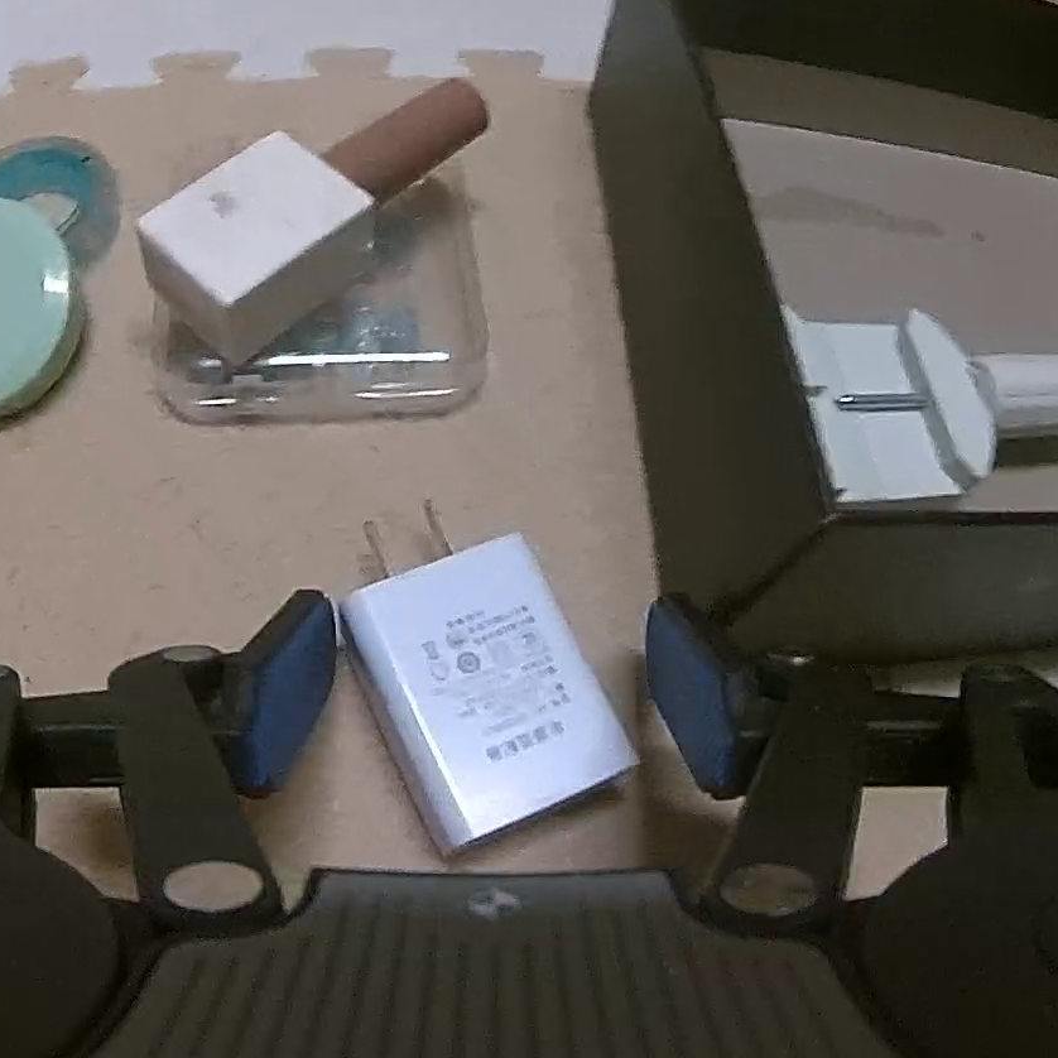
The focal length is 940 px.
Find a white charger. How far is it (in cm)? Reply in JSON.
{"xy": [496, 722], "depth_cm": 14.1}
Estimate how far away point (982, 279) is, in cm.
25.1
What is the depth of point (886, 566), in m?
0.131
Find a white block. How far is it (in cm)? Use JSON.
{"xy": [265, 239], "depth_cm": 17.5}
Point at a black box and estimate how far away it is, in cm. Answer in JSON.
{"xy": [756, 540], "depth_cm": 14.0}
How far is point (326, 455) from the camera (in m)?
0.194
